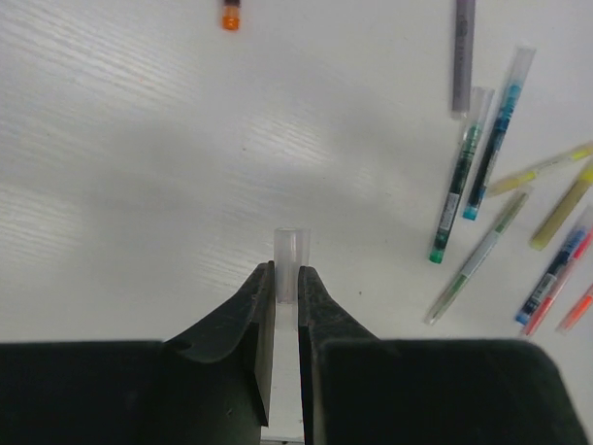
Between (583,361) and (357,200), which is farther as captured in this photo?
(583,361)

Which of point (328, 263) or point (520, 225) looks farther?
point (520, 225)

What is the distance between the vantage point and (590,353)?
1.463ft

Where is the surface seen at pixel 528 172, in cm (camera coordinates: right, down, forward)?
(20.5, -4.4, 33.0)

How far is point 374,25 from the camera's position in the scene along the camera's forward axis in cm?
24.6

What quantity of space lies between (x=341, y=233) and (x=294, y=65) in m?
0.117

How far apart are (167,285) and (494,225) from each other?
0.901 feet

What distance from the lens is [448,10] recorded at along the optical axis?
263 millimetres

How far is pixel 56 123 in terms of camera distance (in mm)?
196

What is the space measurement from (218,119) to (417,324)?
0.235 m

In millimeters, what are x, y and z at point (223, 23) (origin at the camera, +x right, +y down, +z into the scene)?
(-41, -111, 213)

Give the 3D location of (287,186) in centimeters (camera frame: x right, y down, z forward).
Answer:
(-0.6, -2.4, 25.1)

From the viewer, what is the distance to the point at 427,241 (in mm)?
307

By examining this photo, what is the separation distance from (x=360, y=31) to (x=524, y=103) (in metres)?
0.163

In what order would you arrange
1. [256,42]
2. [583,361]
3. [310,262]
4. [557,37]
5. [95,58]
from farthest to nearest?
[583,361]
[557,37]
[310,262]
[256,42]
[95,58]

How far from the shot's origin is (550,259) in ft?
1.225

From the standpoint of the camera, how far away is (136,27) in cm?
19.9

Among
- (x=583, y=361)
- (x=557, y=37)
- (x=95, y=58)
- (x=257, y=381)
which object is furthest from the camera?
(x=583, y=361)

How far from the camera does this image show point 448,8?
0.863 feet

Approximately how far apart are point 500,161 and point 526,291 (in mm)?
145

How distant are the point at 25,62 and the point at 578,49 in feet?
1.309

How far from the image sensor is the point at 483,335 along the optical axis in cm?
36.3

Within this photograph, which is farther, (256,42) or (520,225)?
(520,225)
